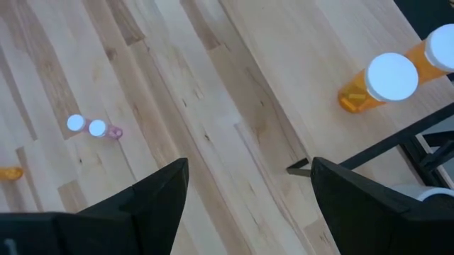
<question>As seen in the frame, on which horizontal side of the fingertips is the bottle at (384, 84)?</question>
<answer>right</answer>
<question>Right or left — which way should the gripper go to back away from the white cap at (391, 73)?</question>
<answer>left</answer>
